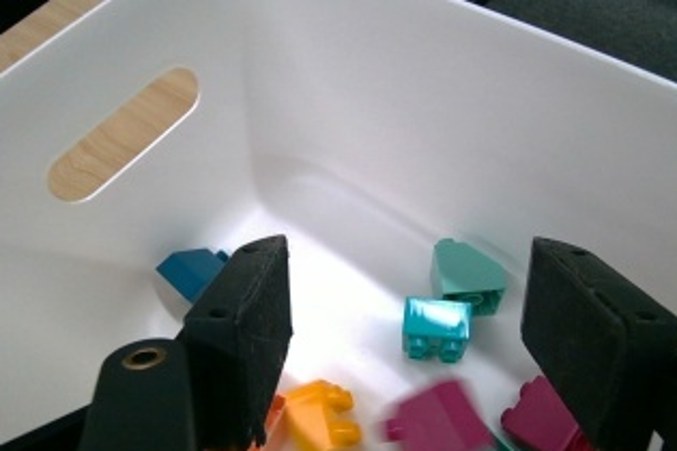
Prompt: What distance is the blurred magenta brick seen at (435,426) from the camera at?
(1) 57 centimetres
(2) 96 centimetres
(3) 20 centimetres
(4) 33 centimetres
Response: (3)

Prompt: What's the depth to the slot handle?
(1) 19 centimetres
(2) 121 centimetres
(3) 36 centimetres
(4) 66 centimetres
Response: (3)

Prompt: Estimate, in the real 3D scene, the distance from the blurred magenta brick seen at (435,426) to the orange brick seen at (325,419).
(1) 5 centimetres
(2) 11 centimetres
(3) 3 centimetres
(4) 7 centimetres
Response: (1)

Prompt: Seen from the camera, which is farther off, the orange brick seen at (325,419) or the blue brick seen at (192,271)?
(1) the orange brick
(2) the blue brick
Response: (2)

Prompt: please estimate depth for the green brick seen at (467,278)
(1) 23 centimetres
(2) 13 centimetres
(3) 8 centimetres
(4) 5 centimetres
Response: (1)

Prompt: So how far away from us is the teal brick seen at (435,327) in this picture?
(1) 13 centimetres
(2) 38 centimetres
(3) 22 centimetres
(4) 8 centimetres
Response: (3)

